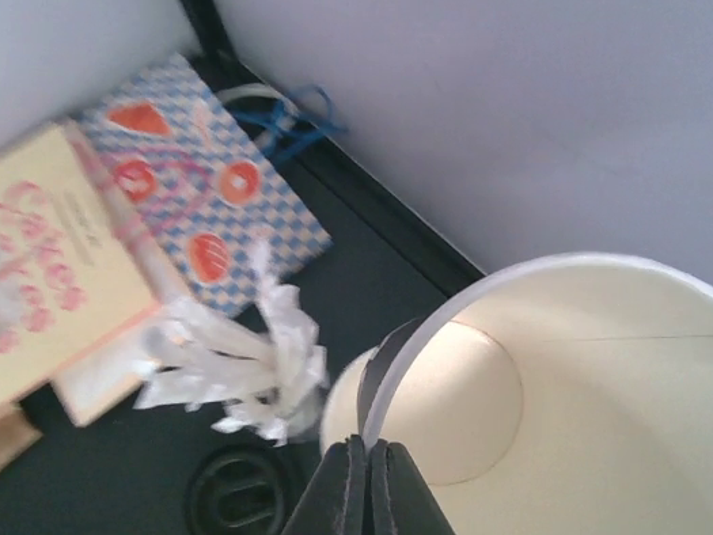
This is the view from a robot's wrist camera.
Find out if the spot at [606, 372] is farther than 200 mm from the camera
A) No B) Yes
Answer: A)
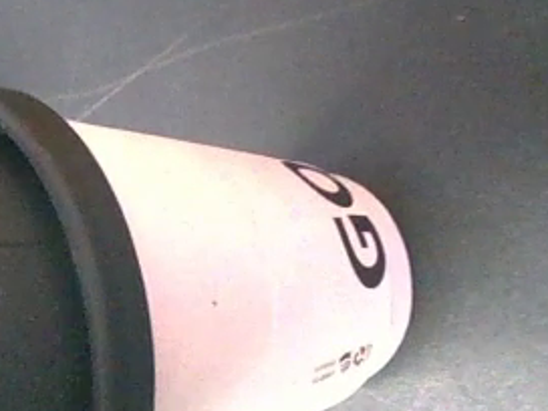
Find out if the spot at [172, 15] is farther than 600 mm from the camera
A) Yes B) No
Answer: B)
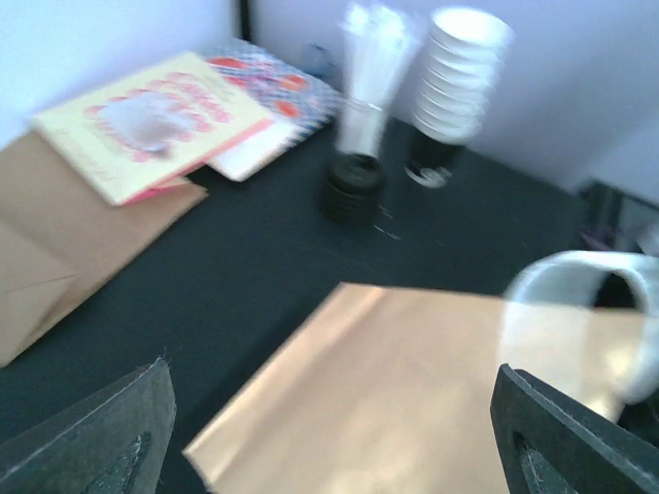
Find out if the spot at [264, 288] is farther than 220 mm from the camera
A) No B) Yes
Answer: B)
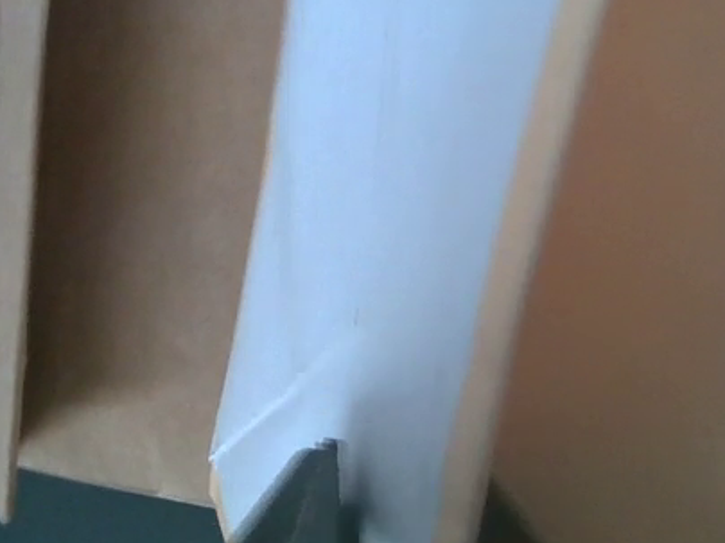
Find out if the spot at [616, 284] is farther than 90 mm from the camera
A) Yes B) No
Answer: A)
